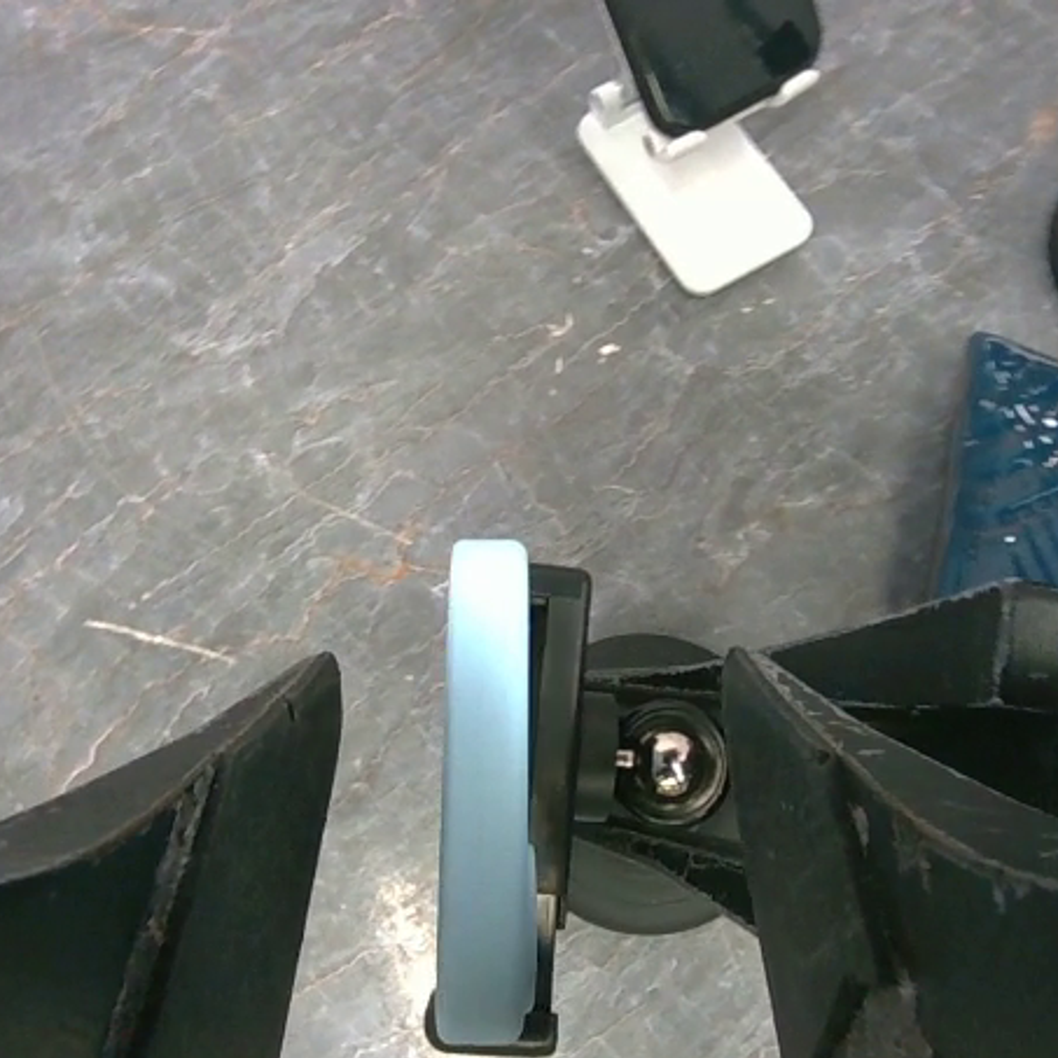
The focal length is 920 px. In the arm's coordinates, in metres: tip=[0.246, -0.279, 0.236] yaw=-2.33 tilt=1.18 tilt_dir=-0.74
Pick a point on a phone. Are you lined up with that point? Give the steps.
Phone: at (706, 59)
Spot straight below the gripper: (531, 678)
Gap right in the image ≈ 0.058 m
Gap up in the image ≈ 0.252 m
Image right, in the arm's axes = (cos(yaw), sin(yaw)) = (cos(-2.33), sin(-2.33)) = (-0.688, -0.725)
Image up, in the arm's axes = (-sin(yaw), cos(yaw)) = (0.725, -0.688)
Move = gap right × image right + gap up × image up = 0.058 × (-0.688, -0.725) + 0.252 × (0.725, -0.688) = (0.143, -0.215) m
Goal = tip + move = (0.246, -0.279) + (0.143, -0.215) = (0.389, -0.494) m
Length of the move = √(0.143² + (-0.215)²) = 0.258 m
Lined up (within 0.02 m)? 0.258 ≥ 0.02, so no
